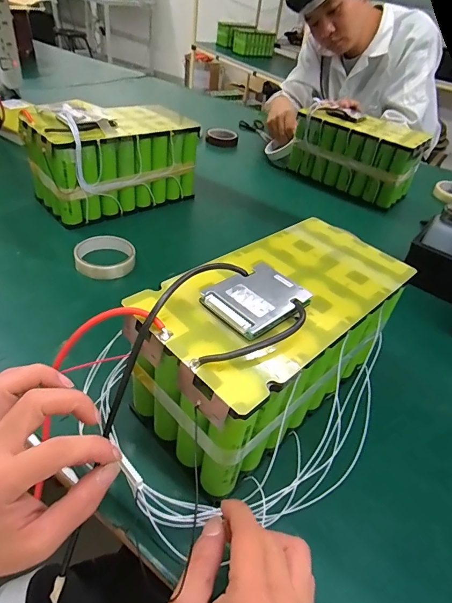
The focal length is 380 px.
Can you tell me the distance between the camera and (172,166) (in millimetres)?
699

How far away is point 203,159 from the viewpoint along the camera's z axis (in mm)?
1031

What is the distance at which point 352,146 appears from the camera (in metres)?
0.816

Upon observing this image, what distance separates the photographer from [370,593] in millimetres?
296

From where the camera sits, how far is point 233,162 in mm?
1042

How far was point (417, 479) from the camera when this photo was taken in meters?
0.370

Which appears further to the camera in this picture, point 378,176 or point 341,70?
point 341,70

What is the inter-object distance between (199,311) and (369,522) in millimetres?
242

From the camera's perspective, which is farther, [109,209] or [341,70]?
[341,70]

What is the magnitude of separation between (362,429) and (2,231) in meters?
0.609

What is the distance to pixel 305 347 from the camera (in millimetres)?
292

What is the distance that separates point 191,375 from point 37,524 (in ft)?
0.423

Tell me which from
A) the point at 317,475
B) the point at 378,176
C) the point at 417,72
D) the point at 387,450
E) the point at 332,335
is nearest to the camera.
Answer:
the point at 332,335

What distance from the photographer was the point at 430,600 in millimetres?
291

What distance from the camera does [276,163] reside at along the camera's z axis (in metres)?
0.961

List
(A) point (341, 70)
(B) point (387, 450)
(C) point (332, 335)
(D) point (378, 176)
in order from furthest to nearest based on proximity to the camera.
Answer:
1. (A) point (341, 70)
2. (D) point (378, 176)
3. (B) point (387, 450)
4. (C) point (332, 335)

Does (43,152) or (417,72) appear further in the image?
(417,72)

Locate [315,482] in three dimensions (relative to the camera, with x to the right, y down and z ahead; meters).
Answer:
(0.082, 0.164, 0.343)

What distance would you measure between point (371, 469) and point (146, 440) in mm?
224

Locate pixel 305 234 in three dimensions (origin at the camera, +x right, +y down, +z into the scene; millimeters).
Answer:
(91, -77, 430)

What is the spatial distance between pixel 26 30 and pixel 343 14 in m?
1.212

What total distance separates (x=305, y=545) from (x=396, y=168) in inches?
29.21

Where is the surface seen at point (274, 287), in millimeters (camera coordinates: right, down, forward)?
(43, -12, 331)
